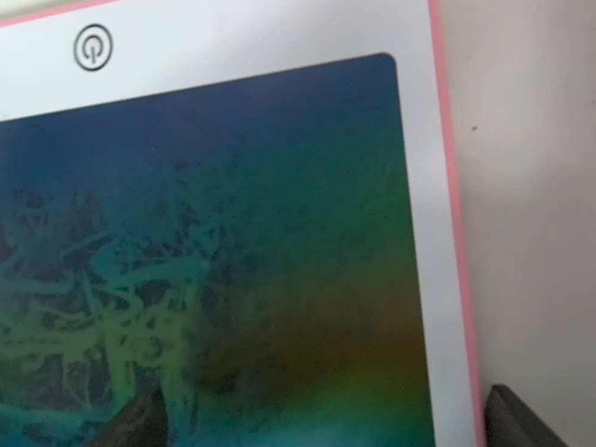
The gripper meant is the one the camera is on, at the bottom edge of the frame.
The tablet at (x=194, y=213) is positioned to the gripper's left.
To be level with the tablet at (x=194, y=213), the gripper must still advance 1 inch.
